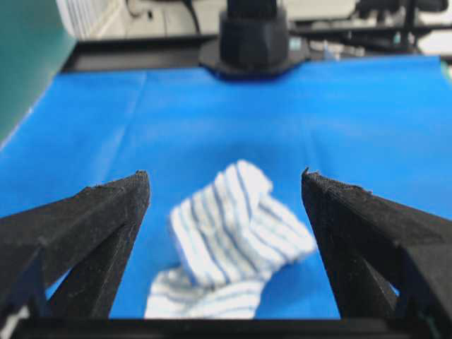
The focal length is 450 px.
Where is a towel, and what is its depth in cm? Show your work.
Pixel: (234, 234)
Opposite edges: (175, 207), (255, 310)
Apparent span = √((255 − 175)² + (310 − 207)²) = 130 px
True span ≈ 12.3 cm
Distance = focal length × true span / apparent span = 450 × 12.3 / 130 = 42.6 cm
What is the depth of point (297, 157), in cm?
57.6
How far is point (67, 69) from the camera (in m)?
0.891
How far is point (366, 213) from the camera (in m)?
0.113
